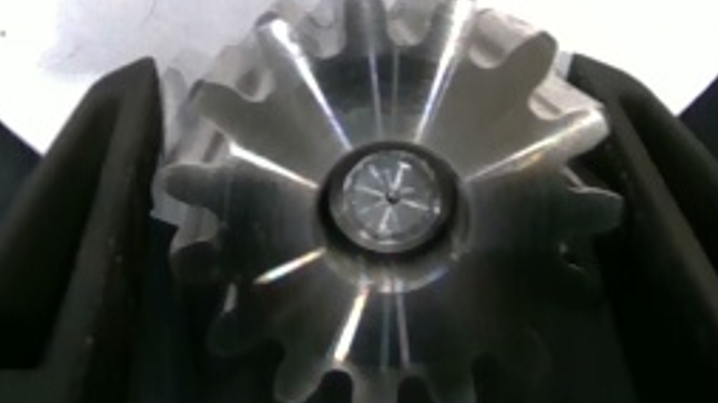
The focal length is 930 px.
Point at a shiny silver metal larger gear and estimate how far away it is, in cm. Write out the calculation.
Location: (395, 211)
Opposite edges: (282, 401), (478, 10)
Size in pixels = √((478 - 282)² + (401 - 10)²) = 437 px
Real size ≈ 4.9 cm
Depth = focal length · real size / size in pixels = 930 · 4.9 / 437 = 10.4 cm
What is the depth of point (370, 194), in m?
0.10
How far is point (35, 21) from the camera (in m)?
0.13
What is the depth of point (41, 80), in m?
0.13
